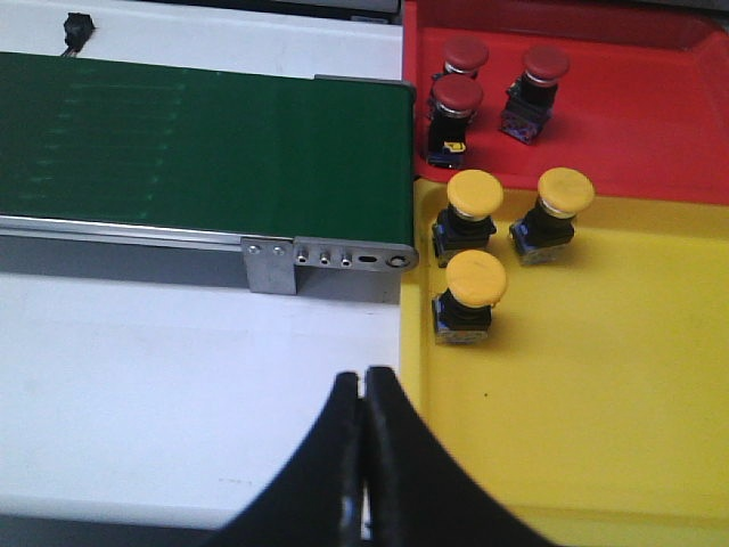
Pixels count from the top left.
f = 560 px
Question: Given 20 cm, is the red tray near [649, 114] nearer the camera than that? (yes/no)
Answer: No

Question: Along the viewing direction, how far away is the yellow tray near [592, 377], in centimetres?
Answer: 38.6 cm or so.

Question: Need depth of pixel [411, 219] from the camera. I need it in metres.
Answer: That's 0.370 m.

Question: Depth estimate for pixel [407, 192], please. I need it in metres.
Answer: Around 0.379 m.

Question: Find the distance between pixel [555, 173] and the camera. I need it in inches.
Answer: Looks like 15.2 in.

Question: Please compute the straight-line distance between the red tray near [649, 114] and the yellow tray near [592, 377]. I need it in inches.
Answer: Close to 11.3 in.

